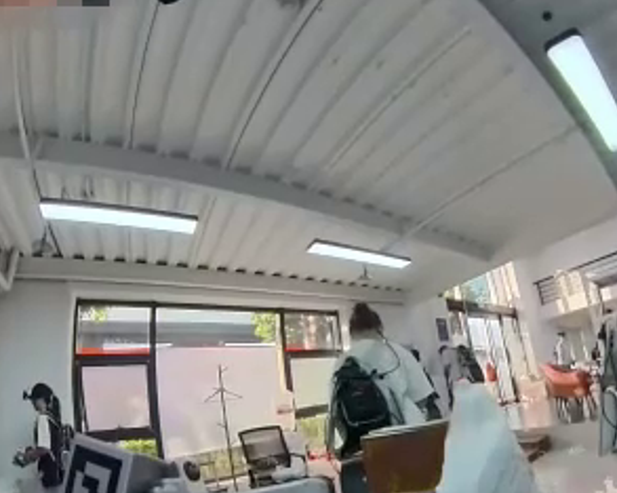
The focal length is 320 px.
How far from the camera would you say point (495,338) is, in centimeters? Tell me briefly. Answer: Looking through the camera, point (495,338) is about 423.3 cm away.
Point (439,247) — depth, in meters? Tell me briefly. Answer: The distance between the lens and point (439,247) is 3.552 m.
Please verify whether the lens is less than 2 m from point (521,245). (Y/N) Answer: N.
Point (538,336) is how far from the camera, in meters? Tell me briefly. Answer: Point (538,336) has a depth from the camera of 3.808 m.
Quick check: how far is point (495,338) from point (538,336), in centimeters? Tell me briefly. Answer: The straight-line distance between point (495,338) and point (538,336) is 69.4 cm.
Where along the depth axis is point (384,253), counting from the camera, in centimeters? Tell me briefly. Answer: In this image, the depth of point (384,253) is roughly 340.5 cm.
